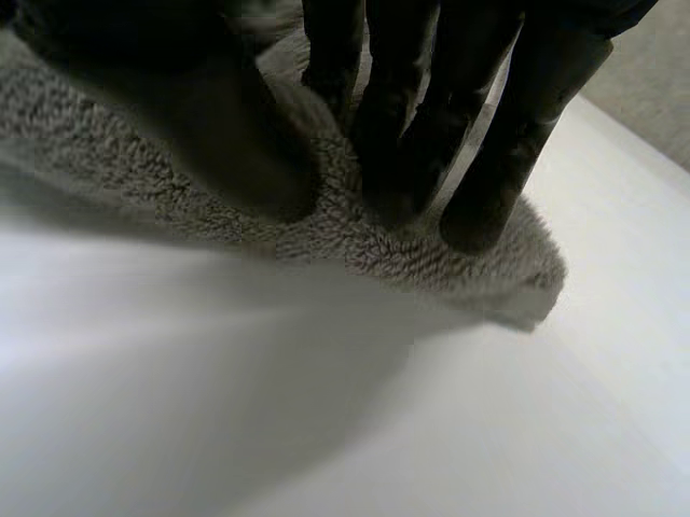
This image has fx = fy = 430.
Q1. What's the depth to the surface at (570, 136) in centimeters? Answer in JSON.
A1. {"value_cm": 44}

Q2. Estimate depth: the surface at (665, 36). In centimeters, please. Answer in JSON.
A2. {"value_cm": 56}

Q3. The surface at (684, 229) to the surface at (579, 187), how far in centimeters? Answer in JSON.
A3. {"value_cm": 11}

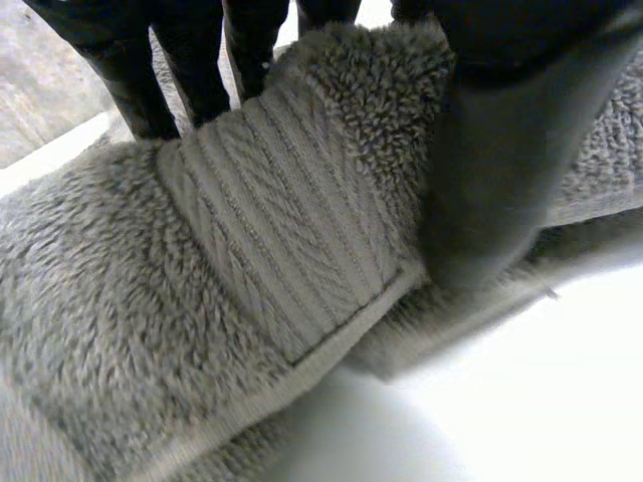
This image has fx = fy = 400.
Q4. What's the depth to the surface at (0, 119) in centimeters? Answer in JSON.
A4. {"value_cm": 56}

Q5. Estimate depth: the surface at (77, 56). In centimeters, please. Answer in JSON.
A5. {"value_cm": 62}

Q6. The surface at (18, 97) to the surface at (77, 56), how far in centimeters? Answer in JSON.
A6. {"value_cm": 11}

